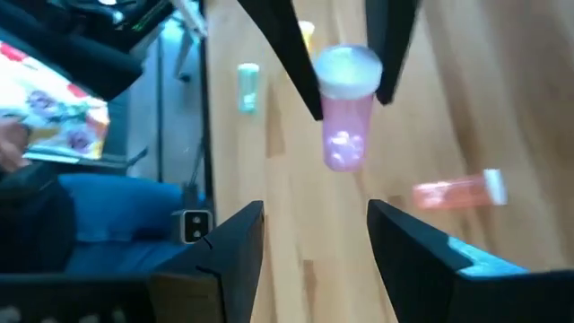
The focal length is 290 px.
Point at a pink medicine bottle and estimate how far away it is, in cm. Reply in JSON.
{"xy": [473, 191], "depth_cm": 23.6}
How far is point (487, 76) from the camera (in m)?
0.241
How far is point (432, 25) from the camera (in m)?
0.273
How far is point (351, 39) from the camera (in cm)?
32.3
